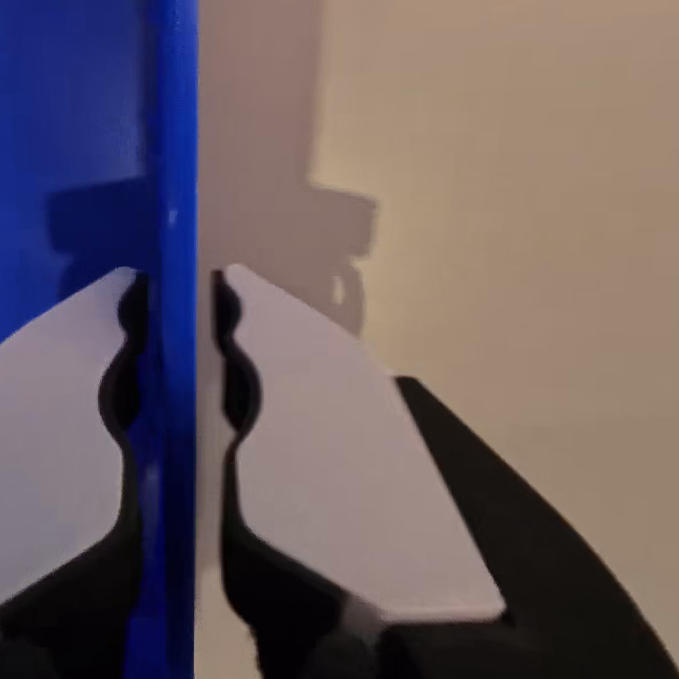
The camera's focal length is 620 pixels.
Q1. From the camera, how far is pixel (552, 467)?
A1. Maybe 23 cm.

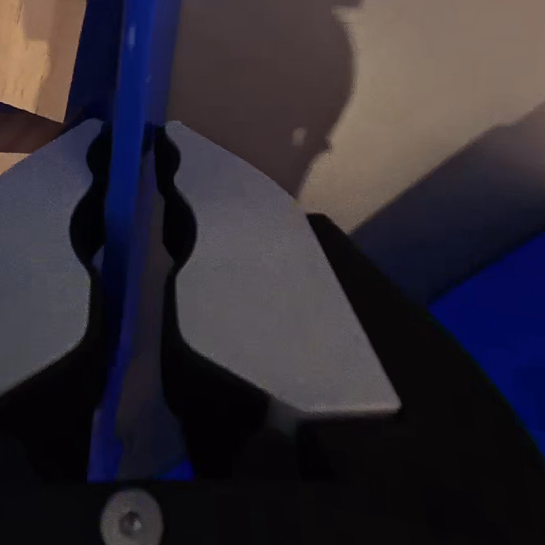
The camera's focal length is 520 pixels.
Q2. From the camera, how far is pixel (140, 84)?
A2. Maybe 9 cm.

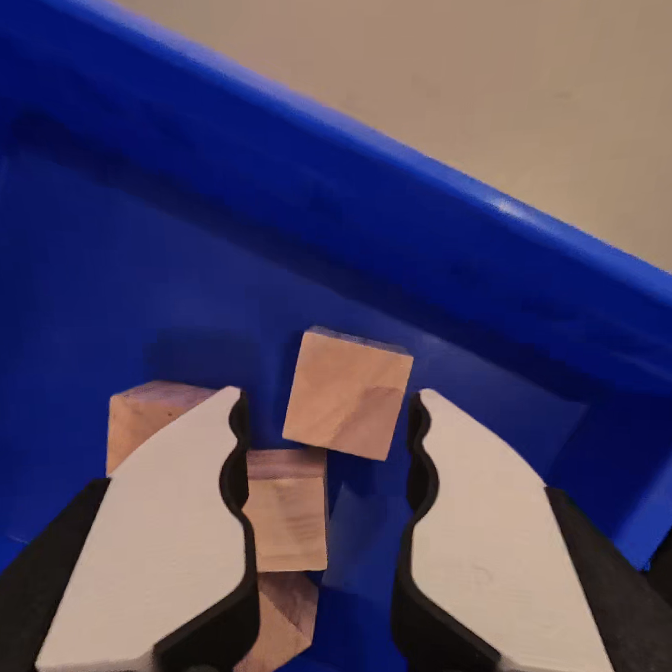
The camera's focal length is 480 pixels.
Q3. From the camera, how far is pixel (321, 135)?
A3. Maybe 10 cm.

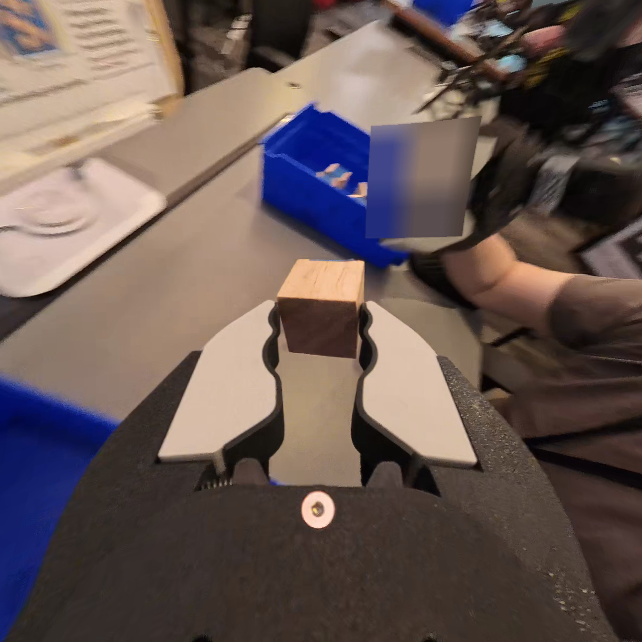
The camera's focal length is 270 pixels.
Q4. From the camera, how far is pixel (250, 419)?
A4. Maybe 7 cm.

